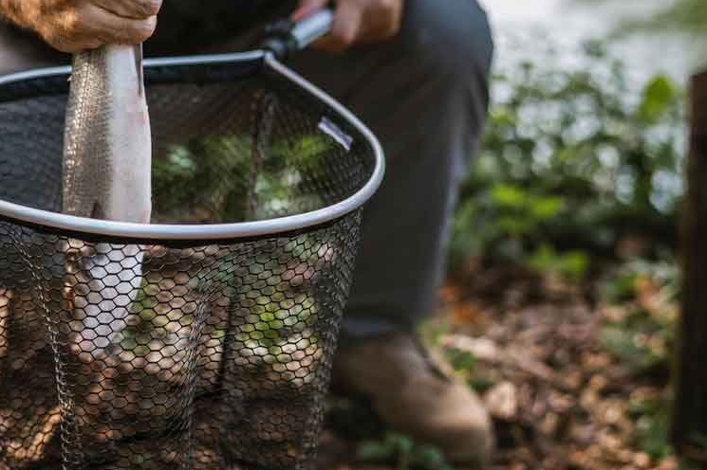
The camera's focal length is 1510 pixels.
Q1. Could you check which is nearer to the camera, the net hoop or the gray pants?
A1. net hoop

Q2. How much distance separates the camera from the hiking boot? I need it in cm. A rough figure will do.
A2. 164

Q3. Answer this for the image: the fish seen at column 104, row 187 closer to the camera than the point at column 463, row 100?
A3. Yes

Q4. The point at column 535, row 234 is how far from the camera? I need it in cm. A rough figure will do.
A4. 218

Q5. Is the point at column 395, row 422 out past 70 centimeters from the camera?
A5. Yes

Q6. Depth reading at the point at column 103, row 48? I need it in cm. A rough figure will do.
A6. 116

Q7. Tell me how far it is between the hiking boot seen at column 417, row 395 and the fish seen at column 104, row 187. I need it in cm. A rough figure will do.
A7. 59

